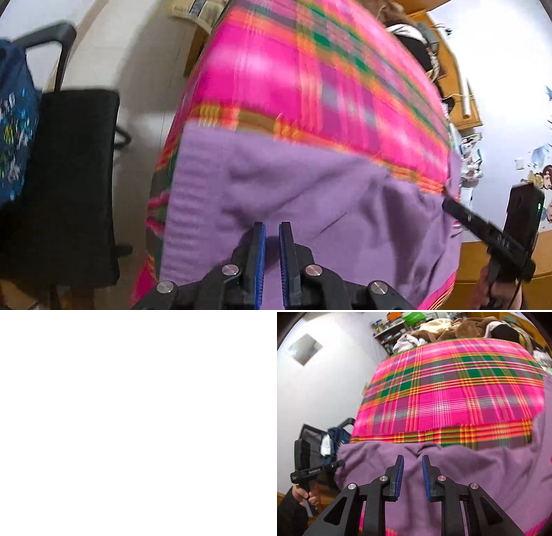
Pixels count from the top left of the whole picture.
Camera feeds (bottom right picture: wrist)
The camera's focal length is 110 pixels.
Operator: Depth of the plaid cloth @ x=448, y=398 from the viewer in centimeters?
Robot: 24.5
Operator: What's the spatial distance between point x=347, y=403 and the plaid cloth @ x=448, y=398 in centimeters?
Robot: 122.0
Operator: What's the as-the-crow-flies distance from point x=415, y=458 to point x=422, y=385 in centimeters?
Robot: 21.4
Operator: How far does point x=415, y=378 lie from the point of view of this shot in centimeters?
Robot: 32.2
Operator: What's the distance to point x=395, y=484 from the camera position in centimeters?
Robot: 7.5
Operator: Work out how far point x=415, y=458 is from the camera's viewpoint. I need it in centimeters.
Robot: 20.1
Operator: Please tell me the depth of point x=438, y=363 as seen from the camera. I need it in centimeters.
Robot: 31.1
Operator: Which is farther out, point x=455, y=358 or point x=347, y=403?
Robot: point x=347, y=403
